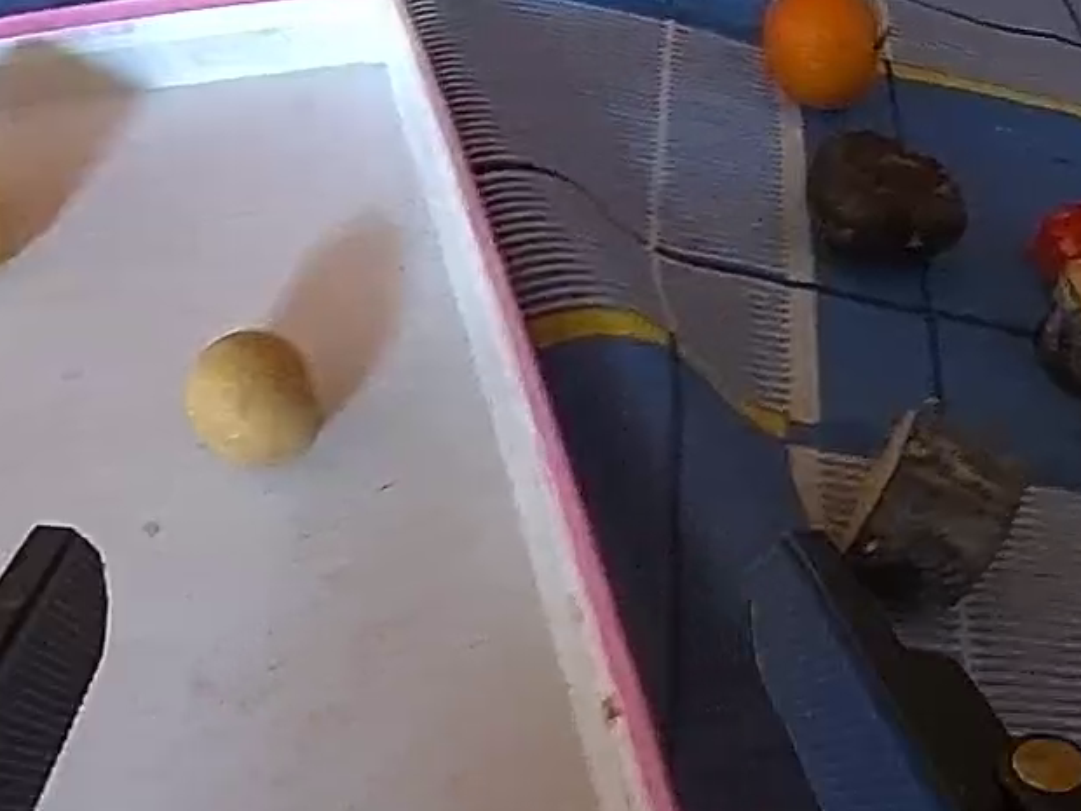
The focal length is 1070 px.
To group a napkin with the small round fruit at <244, 395>, which side of the photo, right or left, should it be placed on?
Left
If you cut the photo in half but wanted to keep the small round fruit at <244, 395>, which half would you keep, left or right?
Left
